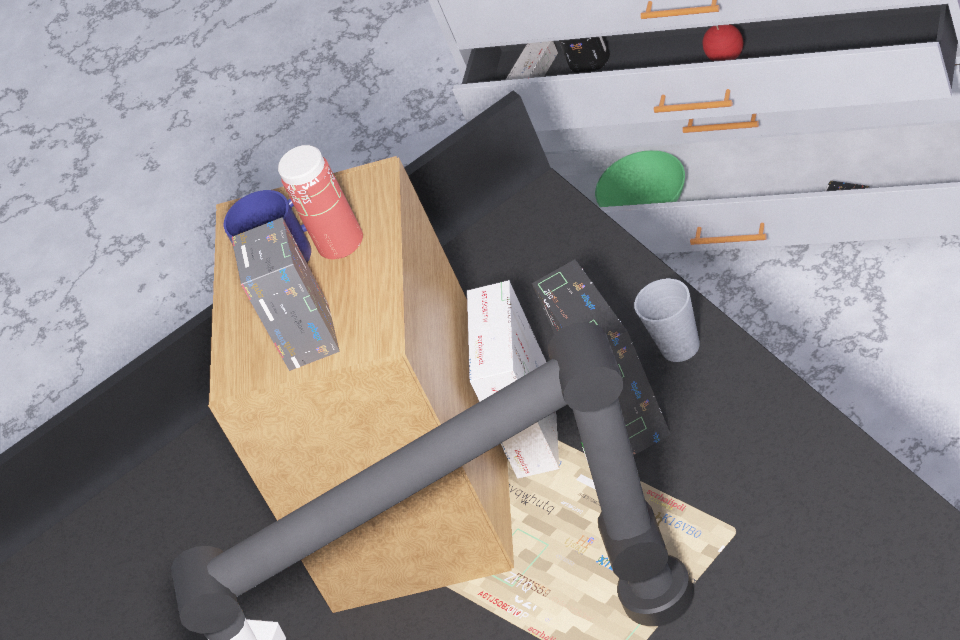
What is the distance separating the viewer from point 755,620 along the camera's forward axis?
3.391m

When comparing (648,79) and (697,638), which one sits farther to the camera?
(648,79)

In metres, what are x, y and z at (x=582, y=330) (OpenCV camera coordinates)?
(0.118, 0.012, 3.148)

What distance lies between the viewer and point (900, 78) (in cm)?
437.5

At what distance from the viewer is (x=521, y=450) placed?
11.894 ft

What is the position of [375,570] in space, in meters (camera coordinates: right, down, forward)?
(-0.135, 0.324, 3.553)

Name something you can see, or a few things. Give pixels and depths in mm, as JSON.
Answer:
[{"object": "jar", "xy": [320, 202], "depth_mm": 3337}]

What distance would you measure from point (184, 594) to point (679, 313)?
2.654 ft

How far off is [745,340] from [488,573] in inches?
18.89

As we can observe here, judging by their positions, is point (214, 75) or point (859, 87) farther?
point (214, 75)

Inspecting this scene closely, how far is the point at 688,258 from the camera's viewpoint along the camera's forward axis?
186.37 inches

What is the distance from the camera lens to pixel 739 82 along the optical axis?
14.617 ft

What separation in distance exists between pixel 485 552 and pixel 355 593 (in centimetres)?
18.6

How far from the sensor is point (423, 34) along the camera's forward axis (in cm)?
536.4

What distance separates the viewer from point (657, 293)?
12.146 ft

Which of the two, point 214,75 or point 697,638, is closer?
point 697,638

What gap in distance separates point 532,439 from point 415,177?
0.534 m

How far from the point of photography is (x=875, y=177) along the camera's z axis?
4.695 meters
